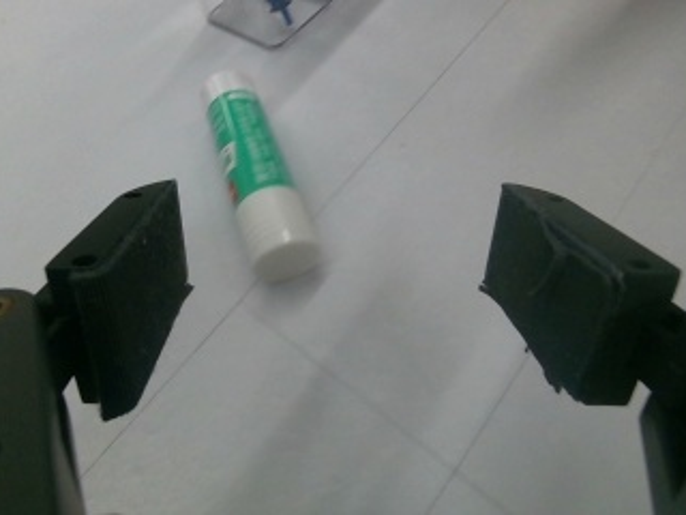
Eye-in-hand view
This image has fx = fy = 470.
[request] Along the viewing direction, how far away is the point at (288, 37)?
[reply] 241 mm
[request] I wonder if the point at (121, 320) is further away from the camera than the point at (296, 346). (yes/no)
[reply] No
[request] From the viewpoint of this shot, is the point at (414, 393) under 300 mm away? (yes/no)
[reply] Yes
